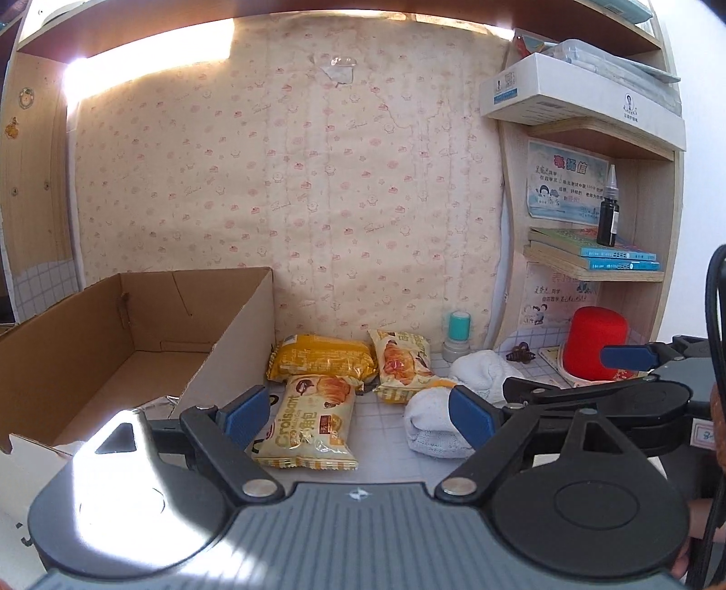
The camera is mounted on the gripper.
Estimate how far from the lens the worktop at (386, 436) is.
11.6 in

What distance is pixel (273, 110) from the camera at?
12.8 in

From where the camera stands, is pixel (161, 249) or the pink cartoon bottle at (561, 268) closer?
I can't find the pink cartoon bottle in this picture.

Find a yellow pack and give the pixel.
(320, 356)

